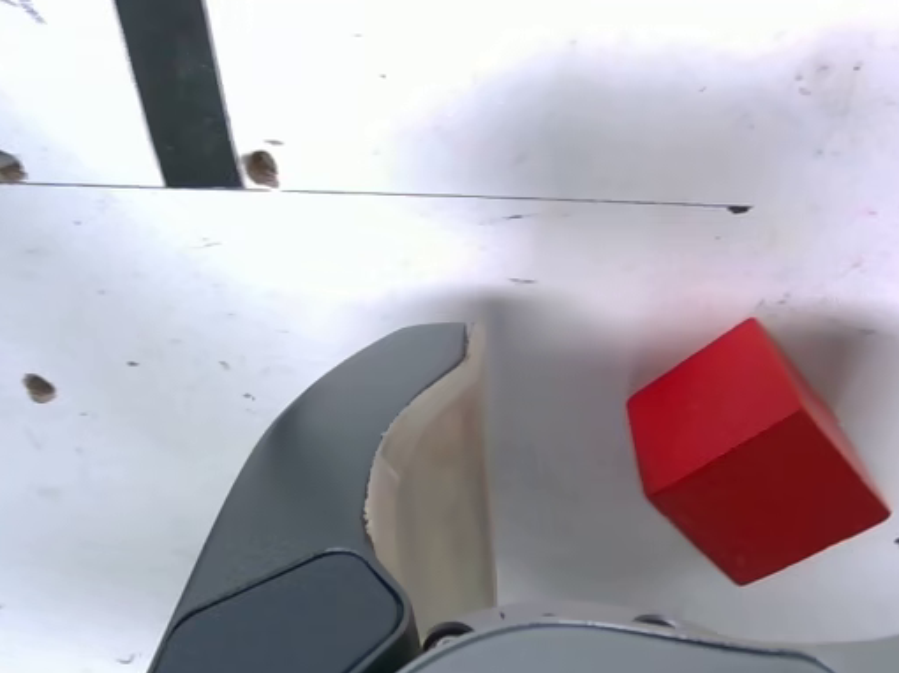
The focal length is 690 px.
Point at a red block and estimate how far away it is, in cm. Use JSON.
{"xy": [750, 464], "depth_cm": 14.4}
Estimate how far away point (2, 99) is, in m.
0.159
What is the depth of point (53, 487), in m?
0.232
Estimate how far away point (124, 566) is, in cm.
25.1
